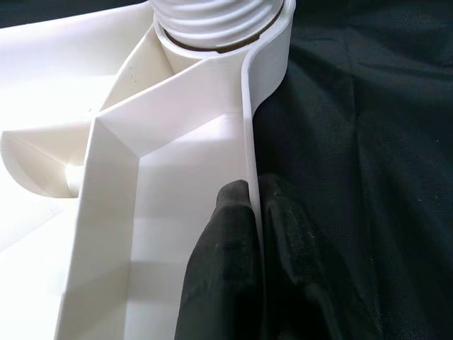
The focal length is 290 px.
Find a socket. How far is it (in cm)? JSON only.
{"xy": [219, 27], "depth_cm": 9.9}
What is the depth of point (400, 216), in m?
0.098
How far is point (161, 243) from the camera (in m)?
0.125
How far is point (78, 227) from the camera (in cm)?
10.0
